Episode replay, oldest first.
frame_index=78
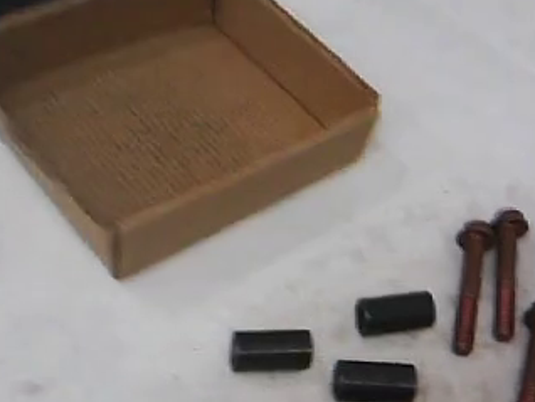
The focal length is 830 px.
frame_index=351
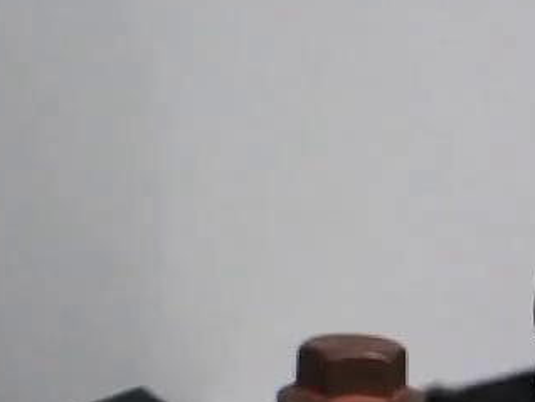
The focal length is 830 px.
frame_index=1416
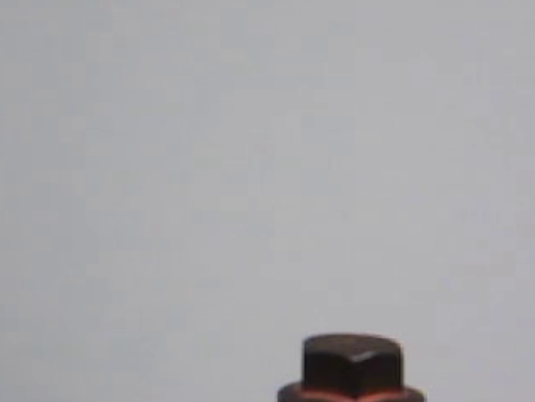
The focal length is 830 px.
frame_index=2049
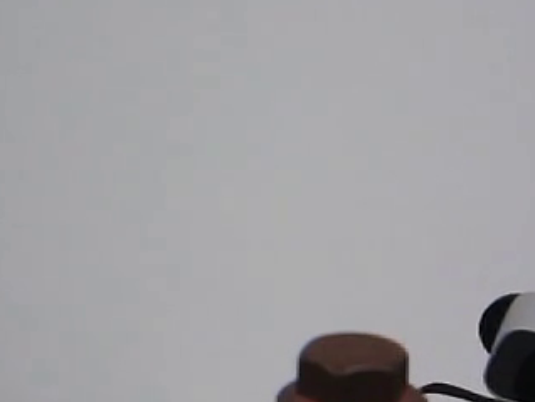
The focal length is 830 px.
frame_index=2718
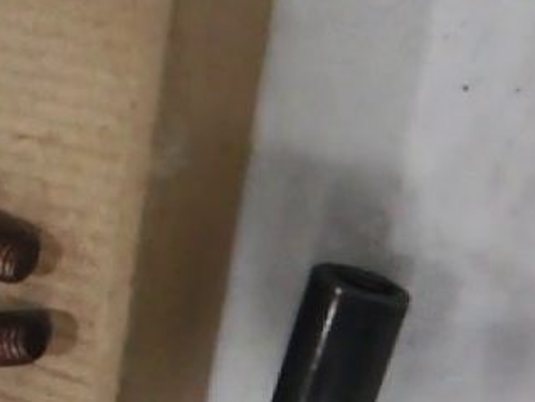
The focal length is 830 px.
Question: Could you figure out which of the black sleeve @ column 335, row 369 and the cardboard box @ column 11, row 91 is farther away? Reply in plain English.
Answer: Of the black sleeve @ column 335, row 369 and the cardboard box @ column 11, row 91, the one with the larger depth is the cardboard box.

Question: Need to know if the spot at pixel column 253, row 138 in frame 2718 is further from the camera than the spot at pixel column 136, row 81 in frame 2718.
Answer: Yes

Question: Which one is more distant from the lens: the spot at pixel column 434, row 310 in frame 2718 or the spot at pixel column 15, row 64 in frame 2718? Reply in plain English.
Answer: Out of the spot at pixel column 434, row 310 in frame 2718 and the spot at pixel column 15, row 64 in frame 2718, the one further from the camera is the spot at pixel column 15, row 64 in frame 2718.

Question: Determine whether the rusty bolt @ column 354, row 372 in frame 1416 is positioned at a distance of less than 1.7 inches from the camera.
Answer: No

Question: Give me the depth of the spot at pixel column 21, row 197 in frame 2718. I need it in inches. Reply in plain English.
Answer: The distance from the camera to the spot at pixel column 21, row 197 in frame 2718 is 6.8 inches.

